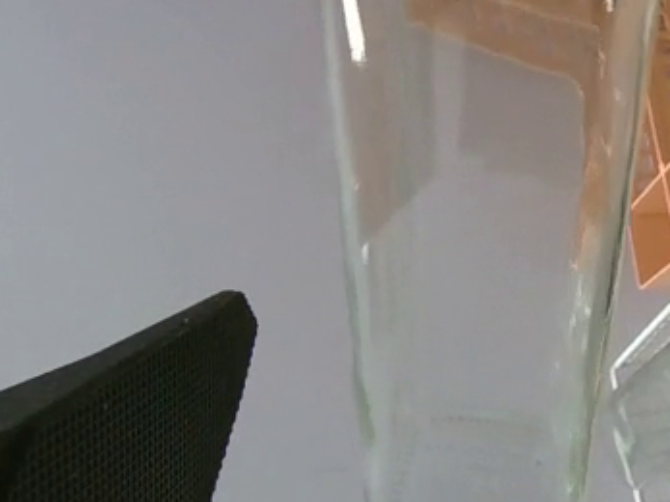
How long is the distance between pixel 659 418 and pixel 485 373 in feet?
1.152

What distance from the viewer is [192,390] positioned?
0.132 m

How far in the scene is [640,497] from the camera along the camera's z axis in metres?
0.460

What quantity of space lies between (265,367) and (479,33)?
1.735 feet

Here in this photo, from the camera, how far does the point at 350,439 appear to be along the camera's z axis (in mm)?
615

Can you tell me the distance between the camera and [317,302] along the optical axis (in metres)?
0.642

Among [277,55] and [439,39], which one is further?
[277,55]

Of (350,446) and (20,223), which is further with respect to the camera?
(20,223)

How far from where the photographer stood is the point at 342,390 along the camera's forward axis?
62.4cm

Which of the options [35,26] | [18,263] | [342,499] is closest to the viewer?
[342,499]

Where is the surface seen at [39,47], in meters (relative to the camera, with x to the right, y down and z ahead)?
(-0.219, -0.157, 0.697)

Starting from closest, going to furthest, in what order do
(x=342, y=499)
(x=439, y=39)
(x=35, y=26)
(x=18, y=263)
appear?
(x=439, y=39) < (x=342, y=499) < (x=18, y=263) < (x=35, y=26)

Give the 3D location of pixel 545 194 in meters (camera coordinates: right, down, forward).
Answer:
(0.034, -0.009, 0.134)

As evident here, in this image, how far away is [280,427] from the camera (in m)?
0.620

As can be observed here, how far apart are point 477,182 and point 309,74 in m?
0.572

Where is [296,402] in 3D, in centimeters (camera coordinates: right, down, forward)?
(-2.4, 10.7, 62.3)

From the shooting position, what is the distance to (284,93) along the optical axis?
26.99 inches

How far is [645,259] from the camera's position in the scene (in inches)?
23.64

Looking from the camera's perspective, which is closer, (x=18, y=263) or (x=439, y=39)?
(x=439, y=39)

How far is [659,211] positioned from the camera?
23.50 inches

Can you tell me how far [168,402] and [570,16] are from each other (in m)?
0.078

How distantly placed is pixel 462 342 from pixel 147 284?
1.683ft
